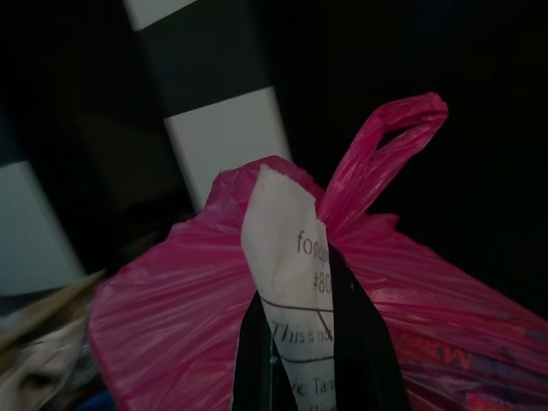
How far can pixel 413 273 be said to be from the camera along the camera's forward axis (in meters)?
0.115

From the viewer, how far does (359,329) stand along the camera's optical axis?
6.6 centimetres

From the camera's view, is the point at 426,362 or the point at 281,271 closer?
the point at 281,271

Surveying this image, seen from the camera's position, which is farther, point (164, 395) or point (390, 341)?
point (164, 395)

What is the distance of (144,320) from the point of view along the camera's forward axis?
128 millimetres

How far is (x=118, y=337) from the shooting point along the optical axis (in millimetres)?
129

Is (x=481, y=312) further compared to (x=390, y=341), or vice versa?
(x=481, y=312)

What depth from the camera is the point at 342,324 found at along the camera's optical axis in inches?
2.62

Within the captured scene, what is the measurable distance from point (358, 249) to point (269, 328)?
0.063m

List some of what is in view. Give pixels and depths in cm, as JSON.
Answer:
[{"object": "white receipt", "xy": [294, 282], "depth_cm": 6.4}]

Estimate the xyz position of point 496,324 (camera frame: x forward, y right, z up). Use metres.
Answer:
(0.102, 0.066, -0.037)

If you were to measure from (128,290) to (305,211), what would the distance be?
97mm

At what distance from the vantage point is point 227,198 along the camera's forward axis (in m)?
0.146

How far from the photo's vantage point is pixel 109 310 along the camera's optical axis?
0.137 m

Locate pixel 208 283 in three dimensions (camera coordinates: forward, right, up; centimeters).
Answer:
(12.5, -2.3, -3.0)

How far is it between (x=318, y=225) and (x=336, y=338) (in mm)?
24

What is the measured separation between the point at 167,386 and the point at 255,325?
6.6 cm

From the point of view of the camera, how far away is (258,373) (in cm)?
6.1
